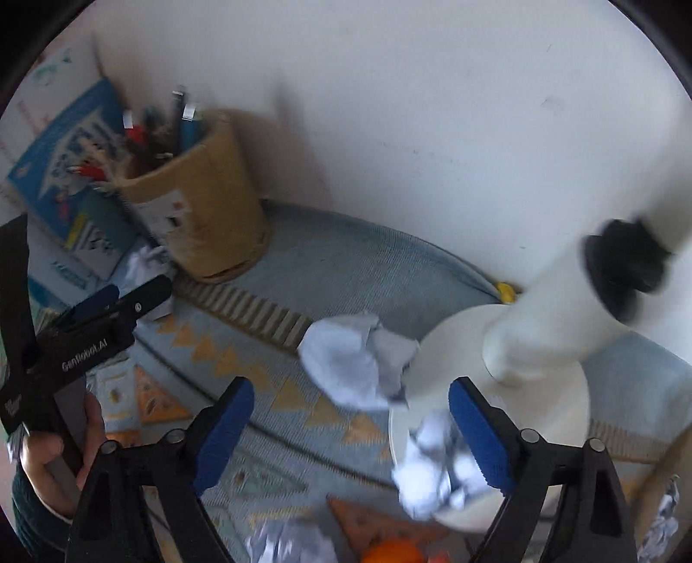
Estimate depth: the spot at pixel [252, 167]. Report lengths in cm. ~18.0 cm.
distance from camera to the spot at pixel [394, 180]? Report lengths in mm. ~146 mm.
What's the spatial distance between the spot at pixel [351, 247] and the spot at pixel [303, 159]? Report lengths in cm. ~8.6 cm.
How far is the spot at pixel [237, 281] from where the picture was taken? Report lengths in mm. ~221 mm.
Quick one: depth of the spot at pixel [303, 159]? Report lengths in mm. ~157 mm.
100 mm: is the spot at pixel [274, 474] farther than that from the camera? Yes.
